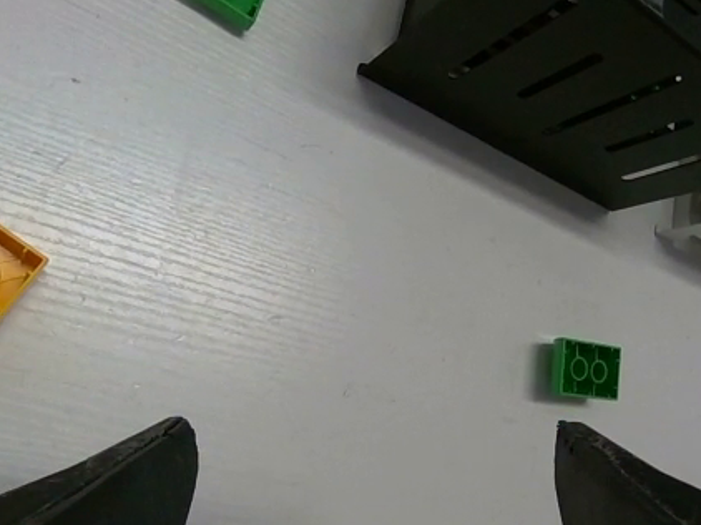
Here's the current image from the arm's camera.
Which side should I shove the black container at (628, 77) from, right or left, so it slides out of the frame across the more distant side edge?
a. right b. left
a. right

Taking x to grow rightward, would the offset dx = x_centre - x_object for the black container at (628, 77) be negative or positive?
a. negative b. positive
a. negative

